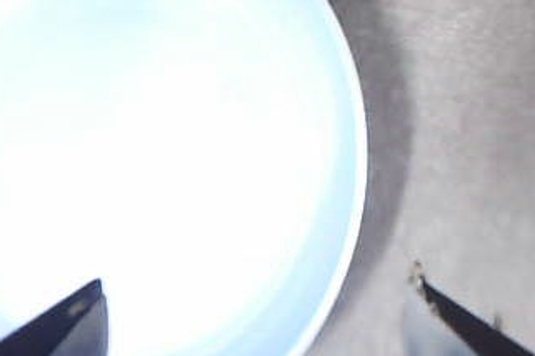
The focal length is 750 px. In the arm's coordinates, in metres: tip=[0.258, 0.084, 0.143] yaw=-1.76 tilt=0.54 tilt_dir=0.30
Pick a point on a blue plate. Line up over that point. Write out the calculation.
Blue plate: pixel (102, 158)
Going straight down, the gripper lands at: (366, 282)
Error right in the image ≈ -0.099 m
Error up in the image ≈ 0.043 m
Image right, in the arm's axes = (cos(yaw), sin(yaw)) = (cos(-1.76), sin(-1.76)) = (-0.188, -0.982)
Image up, in the arm's axes = (-sin(yaw), cos(yaw)) = (0.982, -0.188)
Move = error right · image right + error up · image up = -0.099 · (-0.188, -0.982) + 0.043 · (0.982, -0.188) = (0.061, 0.089) m
New position = tip + move = (0.258, 0.084) + (0.061, 0.089) = (0.319, 0.173) m
Distance to move = √(0.061² + 0.089²) = 0.108 m
Lined up before the move (within 0.02 m)? 0.108 ≥ 0.02, so no
